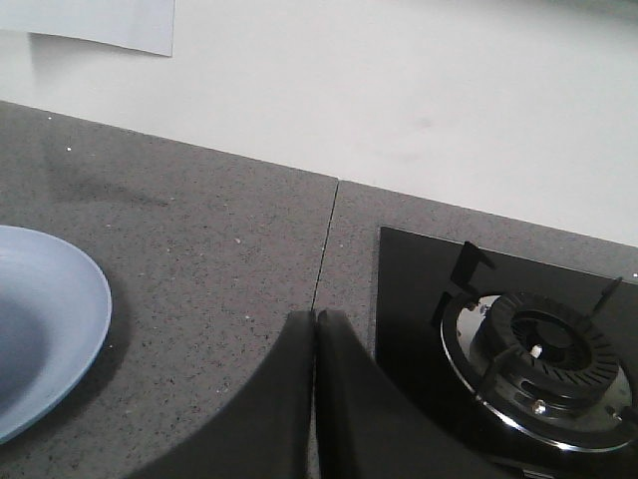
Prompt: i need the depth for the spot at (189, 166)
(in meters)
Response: 0.626 m

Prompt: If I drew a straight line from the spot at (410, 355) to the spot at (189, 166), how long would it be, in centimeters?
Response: 36.9 cm

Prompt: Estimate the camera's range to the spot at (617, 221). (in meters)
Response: 0.650 m

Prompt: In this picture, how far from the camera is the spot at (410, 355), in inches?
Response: 16.4 in

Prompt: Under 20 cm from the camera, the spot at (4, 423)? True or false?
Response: false

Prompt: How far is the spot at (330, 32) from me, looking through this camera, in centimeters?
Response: 59.2 cm

